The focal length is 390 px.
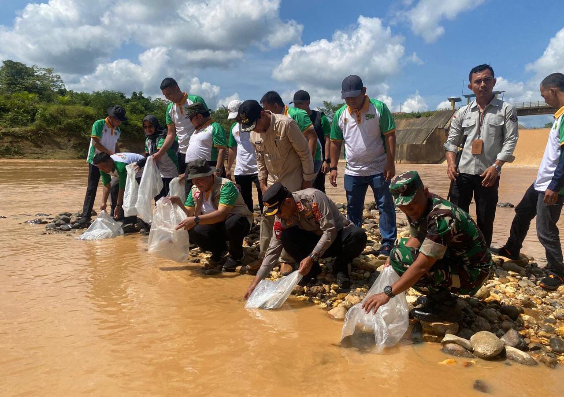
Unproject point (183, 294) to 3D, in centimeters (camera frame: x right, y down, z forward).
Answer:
(-89, 88, 357)

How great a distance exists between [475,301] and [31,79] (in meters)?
40.5

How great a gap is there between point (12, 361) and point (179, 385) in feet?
3.54

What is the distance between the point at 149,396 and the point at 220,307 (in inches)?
49.2

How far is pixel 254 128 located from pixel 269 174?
719 mm

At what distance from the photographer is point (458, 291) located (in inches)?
111

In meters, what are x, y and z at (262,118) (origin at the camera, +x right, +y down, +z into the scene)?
(-0.19, -0.76, 3.74)

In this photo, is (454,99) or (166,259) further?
(454,99)

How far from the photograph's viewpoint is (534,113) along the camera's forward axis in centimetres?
3538

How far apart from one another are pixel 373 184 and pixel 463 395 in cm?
235

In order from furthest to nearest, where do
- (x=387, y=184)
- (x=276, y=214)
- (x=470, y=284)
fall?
(x=387, y=184) → (x=276, y=214) → (x=470, y=284)

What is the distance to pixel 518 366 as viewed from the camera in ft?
7.82

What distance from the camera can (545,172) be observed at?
3.55 m

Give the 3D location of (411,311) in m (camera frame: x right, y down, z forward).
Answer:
(1.03, 0.90, 3.12)

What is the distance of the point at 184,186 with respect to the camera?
194 inches

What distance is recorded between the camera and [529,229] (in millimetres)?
6219

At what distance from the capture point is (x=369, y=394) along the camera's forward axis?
6.93 feet

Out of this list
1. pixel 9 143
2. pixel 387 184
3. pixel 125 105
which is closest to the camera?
pixel 387 184

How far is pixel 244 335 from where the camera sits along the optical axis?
9.20ft

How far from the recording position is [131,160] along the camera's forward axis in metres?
5.76

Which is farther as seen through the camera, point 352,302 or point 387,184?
point 387,184

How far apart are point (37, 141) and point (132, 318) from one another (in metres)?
26.6

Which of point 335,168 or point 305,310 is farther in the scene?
point 335,168
